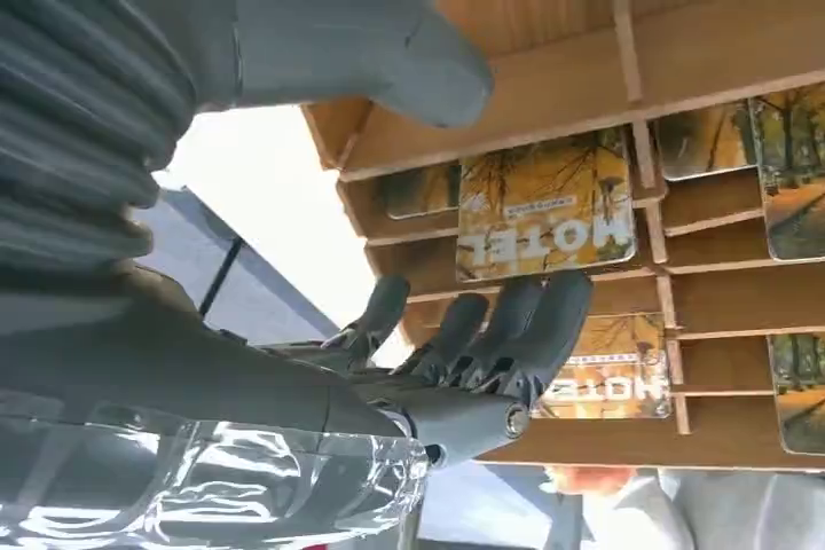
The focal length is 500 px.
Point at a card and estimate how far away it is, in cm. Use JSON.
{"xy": [544, 191], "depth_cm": 15.6}
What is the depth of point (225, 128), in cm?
25.1
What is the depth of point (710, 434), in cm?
19.1
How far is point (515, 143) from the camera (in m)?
0.147
